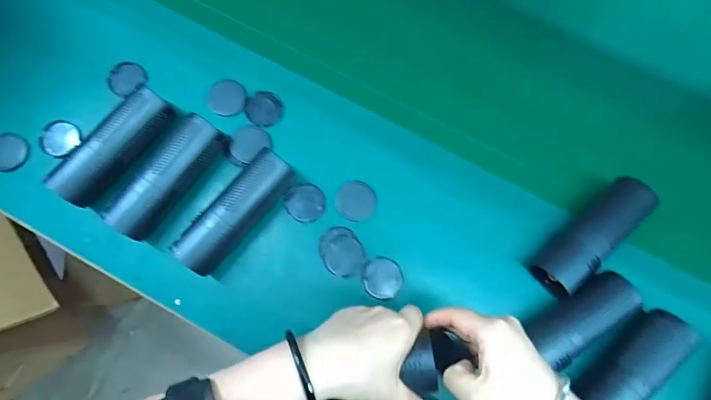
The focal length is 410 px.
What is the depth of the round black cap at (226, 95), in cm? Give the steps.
Opposite edges: (206, 97), (247, 97)
Real size ≈ 5.5 cm
Size in the image = 247 - 206 = 41 px
Depth = focal length * real size / size in the image = 410 * 5.5 / 41 = 55.0 cm
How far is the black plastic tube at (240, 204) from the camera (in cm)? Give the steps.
Opposite edges: (283, 160), (184, 265)
Real size ≈ 17.5 cm
Size in the image = sqrt((283 - 184)^2 + (265 - 160)^2) = 144 px
Depth = focal length * real size / size in the image = 410 * 17.5 / 144 = 49.8 cm
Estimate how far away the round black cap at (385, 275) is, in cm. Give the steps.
Opposite edges: (383, 256), (383, 300)
Real size ≈ 5.4 cm
Size in the image = 300 - 256 = 44 px
Depth = focal length * real size / size in the image = 410 * 5.4 / 44 = 50.3 cm
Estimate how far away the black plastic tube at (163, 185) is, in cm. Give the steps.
Opposite edges: (210, 123), (118, 232)
Real size ≈ 17.5 cm
Size in the image = sqrt((210 - 118)^2 + (232 - 123)^2) = 143 px
Depth = focal length * real size / size in the image = 410 * 17.5 / 143 = 50.2 cm
